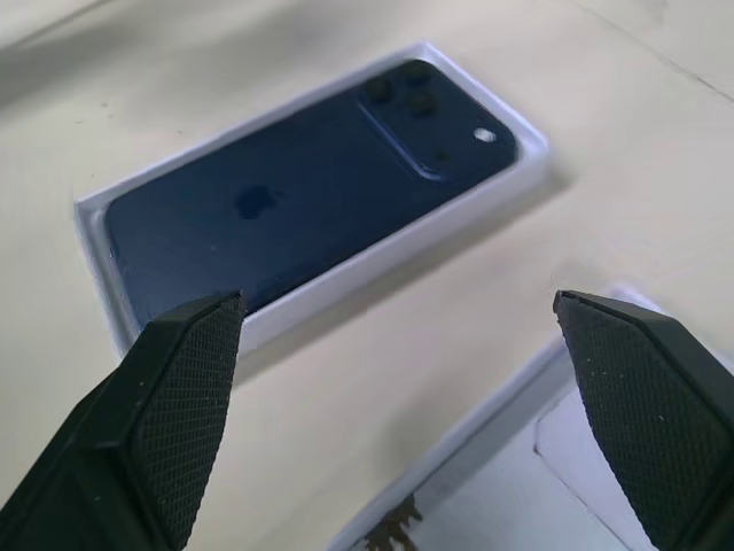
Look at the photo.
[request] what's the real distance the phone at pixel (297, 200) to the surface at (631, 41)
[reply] Approx. 19.7 centimetres.
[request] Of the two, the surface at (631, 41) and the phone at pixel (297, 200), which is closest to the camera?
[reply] The phone at pixel (297, 200).
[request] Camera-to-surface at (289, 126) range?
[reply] Approx. 20.2 centimetres.
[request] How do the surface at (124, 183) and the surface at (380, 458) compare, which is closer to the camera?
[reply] The surface at (380, 458).
